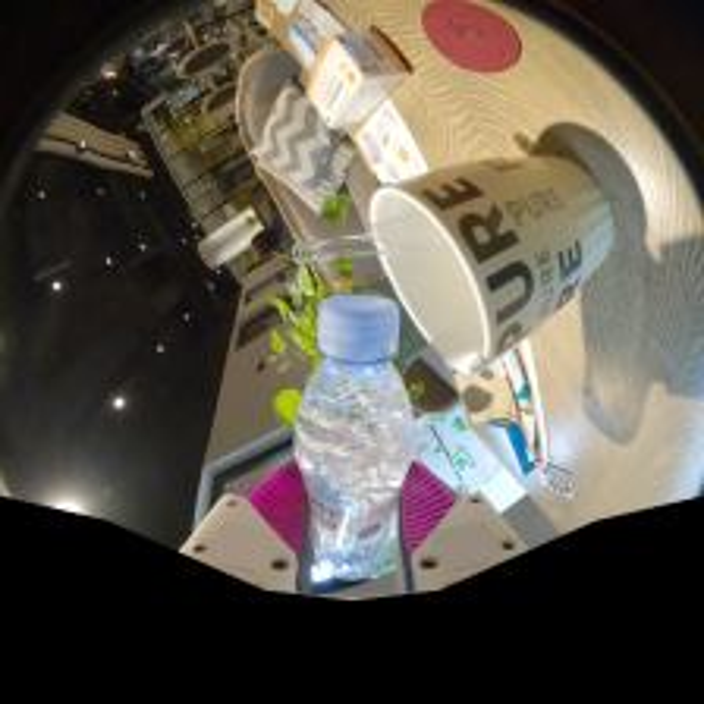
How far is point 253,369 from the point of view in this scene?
2.877 m

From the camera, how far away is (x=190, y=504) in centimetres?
146.7

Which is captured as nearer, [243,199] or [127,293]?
[127,293]

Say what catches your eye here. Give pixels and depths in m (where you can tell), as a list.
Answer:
- big white mug (504, 237): 0.070 m
- round pink coaster (479, 33)
- light worktop (598, 95)

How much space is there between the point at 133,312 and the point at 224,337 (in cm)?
165.7

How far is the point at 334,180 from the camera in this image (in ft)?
3.303

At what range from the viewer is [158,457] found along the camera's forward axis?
1789 millimetres

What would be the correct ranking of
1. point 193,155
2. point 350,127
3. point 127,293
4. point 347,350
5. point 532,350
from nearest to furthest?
point 347,350
point 532,350
point 350,127
point 127,293
point 193,155

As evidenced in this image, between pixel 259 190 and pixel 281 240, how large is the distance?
429.5 cm

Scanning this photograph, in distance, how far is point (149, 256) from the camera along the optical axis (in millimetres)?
3138

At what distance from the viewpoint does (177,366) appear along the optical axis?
288.6 centimetres

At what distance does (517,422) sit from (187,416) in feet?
9.888

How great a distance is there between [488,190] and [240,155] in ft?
21.184

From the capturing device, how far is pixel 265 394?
2.314 meters

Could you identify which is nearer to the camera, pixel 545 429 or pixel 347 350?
pixel 347 350

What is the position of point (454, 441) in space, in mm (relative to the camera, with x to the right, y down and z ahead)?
(530, 481, 1328)

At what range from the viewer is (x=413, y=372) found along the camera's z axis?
145.9cm

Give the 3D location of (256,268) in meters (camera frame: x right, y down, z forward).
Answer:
(-2.314, -1.939, 6.033)
